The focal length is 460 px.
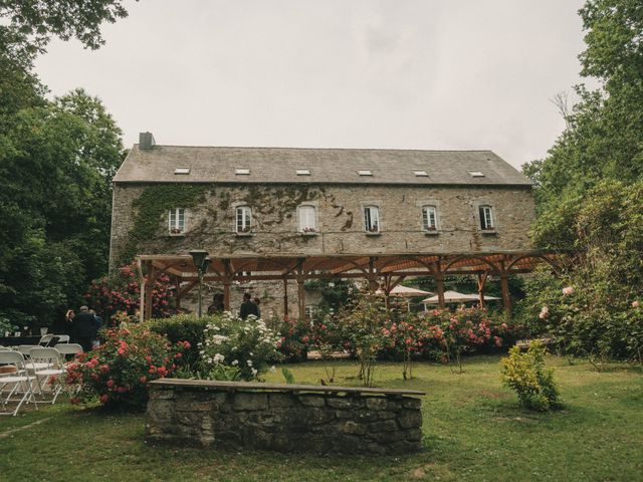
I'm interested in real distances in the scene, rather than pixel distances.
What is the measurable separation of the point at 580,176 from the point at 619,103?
5.08m

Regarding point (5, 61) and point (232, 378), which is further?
point (5, 61)

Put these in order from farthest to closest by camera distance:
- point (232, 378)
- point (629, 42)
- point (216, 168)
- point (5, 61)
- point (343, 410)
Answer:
point (216, 168), point (629, 42), point (5, 61), point (232, 378), point (343, 410)

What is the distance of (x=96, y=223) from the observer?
22.8 m

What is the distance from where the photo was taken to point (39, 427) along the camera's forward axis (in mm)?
5172

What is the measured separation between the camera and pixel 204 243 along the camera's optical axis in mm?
17828

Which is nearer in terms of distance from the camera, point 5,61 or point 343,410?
point 343,410

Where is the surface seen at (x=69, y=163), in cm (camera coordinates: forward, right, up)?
(1667, -914, 283)

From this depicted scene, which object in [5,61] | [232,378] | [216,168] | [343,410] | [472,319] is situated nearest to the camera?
[343,410]

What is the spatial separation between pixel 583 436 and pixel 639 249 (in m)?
7.03

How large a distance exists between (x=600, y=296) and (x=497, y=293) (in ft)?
36.9

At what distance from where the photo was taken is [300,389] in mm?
4195

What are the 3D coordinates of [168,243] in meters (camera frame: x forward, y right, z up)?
(17.66, -5.89, -0.10)

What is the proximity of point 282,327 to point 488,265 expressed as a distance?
693 cm

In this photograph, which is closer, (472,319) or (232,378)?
(232,378)

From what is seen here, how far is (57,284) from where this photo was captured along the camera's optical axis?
16.8 metres

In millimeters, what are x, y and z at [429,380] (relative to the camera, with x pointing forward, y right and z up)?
(7941, 1868, -2406)

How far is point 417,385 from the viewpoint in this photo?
746 centimetres

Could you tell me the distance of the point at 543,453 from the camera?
4.17 m

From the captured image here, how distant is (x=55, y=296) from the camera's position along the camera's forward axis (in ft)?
52.9

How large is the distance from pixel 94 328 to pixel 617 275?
437 inches

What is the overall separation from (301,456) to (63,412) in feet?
11.9

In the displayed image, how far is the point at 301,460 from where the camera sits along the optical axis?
4082mm
